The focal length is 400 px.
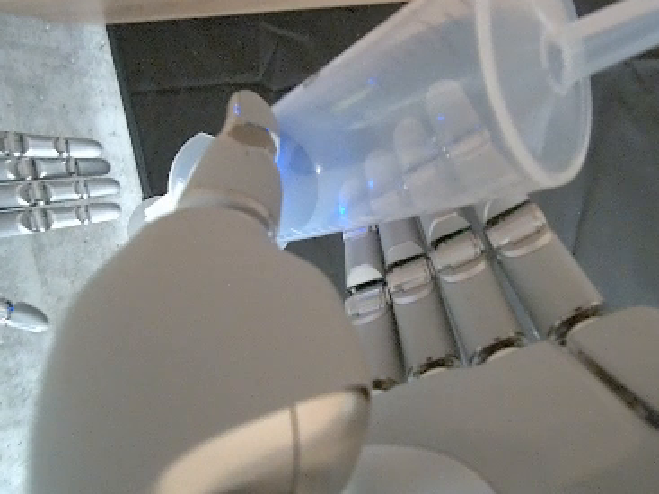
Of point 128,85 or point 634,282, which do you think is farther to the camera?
point 128,85

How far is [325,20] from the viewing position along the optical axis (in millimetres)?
626

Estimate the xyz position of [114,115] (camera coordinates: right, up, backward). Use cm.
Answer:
(-45.8, 25.9, -95.1)

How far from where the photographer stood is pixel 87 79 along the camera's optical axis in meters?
0.91

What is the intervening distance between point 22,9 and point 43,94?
0.15 metres

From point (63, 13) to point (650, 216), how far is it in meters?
0.95

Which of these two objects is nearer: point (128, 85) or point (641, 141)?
point (641, 141)

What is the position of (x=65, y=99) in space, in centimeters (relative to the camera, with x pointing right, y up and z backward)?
(-51.3, 26.5, -88.2)

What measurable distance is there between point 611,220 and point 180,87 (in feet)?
2.56

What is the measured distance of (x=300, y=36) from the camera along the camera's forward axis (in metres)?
0.66

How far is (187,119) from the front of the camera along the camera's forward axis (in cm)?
84.5

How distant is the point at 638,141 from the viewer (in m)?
0.44

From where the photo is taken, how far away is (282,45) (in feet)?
2.23

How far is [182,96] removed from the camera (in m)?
0.84

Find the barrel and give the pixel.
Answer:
(424, 96)

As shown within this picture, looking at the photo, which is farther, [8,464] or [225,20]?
[8,464]

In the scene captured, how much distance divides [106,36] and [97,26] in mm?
21

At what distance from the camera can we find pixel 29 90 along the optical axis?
32.74 inches
